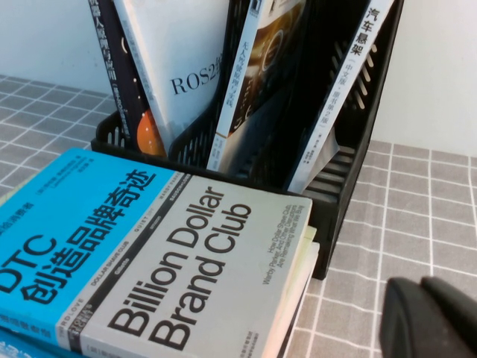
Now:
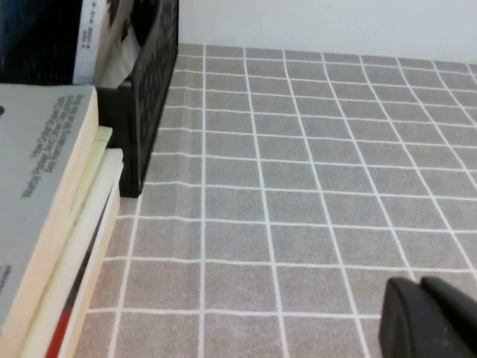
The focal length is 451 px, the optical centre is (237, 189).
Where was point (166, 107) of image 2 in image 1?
[352, 200]
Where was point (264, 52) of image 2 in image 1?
[449, 156]
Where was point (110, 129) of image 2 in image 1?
[315, 229]
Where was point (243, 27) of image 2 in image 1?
[432, 133]
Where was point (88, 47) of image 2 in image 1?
[308, 162]
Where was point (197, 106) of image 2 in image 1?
[379, 203]
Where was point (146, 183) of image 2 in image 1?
[330, 268]
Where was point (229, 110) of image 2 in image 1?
[408, 210]
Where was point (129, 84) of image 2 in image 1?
[336, 199]
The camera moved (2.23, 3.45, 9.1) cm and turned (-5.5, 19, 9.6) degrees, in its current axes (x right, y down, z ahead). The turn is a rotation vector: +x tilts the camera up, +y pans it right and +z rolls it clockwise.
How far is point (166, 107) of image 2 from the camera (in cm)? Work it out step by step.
In image 1: (352, 200)
Lens distortion: small
With the camera's turn undone = (352, 200) rotated by (5.5, -19, -9.6) degrees = (197, 150)
Shift in y = 150 − 107 = 43 px
Pixels from centre = 150 − 189 = -39 px
Depth = (focal length × move down − pixels from centre × move ahead) / shift = (451 × 3.45 − (-39) × 9.1) / 43 = (1555.95 − (-354.9)) / 43 = 1910.85 / 43 = 44.4 cm
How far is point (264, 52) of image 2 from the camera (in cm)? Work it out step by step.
In image 1: (449, 156)
Lens distortion: small
With the camera's turn undone = (449, 156) rotated by (5.5, -19, -9.6) degrees = (277, 96)
Shift in y = 96 − 52 = 44 px
Pixels from centre = 96 − 189 = -93 px
Depth = (focal length × move down − pixels from centre × move ahead) / shift = (451 × 3.45 − (-93) × 9.1) / 44 = (1555.95 − (-846.3)) / 44 = 2402.25 / 44 = 54.6 cm
